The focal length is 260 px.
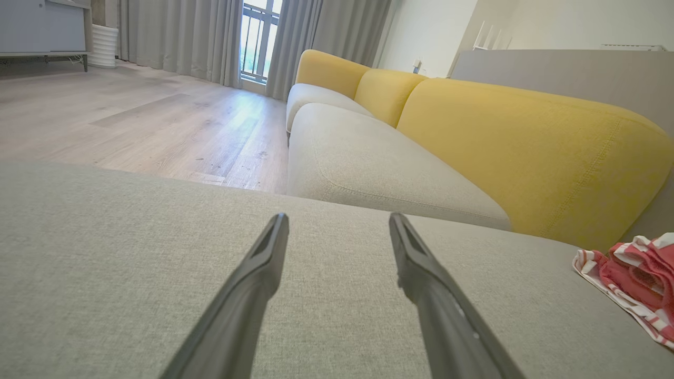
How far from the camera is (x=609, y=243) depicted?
2.251 feet

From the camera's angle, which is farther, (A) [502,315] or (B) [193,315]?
(A) [502,315]

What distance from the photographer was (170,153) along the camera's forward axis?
1168mm

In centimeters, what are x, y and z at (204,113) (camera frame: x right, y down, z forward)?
(-96.9, -64.3, 187.6)

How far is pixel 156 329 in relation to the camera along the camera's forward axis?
14.6cm

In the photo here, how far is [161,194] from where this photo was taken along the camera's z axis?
0.278m

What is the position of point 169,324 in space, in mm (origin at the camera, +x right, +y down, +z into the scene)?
(-100, 74, 151)

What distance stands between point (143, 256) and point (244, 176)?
103.3 centimetres

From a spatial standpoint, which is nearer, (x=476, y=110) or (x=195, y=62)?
(x=476, y=110)

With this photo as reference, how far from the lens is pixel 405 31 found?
249.5 centimetres

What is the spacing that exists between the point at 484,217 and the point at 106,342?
705 millimetres

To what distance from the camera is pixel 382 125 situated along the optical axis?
4.316 ft

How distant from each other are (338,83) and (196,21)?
1863 millimetres

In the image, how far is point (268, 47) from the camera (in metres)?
3.222

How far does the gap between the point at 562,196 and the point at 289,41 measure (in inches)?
130.33

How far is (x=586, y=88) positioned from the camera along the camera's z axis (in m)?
0.873

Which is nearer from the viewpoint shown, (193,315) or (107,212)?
(193,315)
